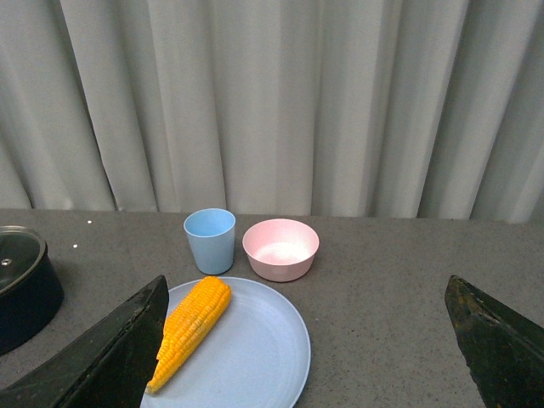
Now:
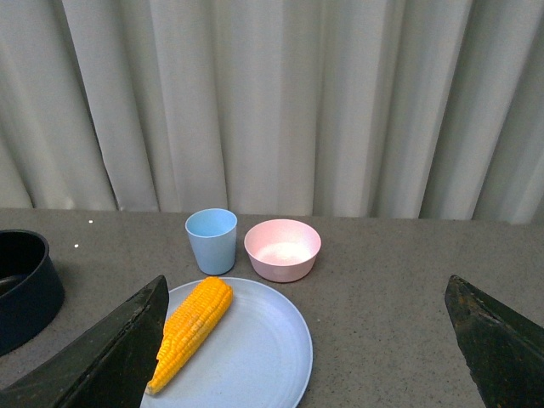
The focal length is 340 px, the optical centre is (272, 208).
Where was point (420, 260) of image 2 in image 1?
[418, 259]
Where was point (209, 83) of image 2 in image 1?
[207, 84]
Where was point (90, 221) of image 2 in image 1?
[89, 221]
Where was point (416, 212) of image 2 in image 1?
[415, 211]
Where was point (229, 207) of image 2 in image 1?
[227, 207]
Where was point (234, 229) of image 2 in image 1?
[232, 228]
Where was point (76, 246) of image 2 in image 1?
[74, 246]
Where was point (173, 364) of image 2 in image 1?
[172, 363]
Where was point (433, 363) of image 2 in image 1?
[430, 361]
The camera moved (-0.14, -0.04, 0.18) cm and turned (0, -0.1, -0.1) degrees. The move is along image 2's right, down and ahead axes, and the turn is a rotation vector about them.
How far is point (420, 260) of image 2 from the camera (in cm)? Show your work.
Match in image 1: (418, 259)
Lens distortion: small
Without the rotation = (418, 259) rotated by (0, 0.1, 0.1) degrees = (419, 259)
Shift in x = 419 - 420 = -1 px, too small to triangulate
Depth by eye ≈ 55.2 cm
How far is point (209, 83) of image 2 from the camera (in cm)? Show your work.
Match in image 1: (207, 84)
Lens distortion: small
Without the rotation = (207, 84) rotated by (0, 0.1, 0.1) degrees = (208, 84)
Shift in x = 208 - 209 = -1 px, too small to triangulate
Depth by eye ≈ 54.8 cm
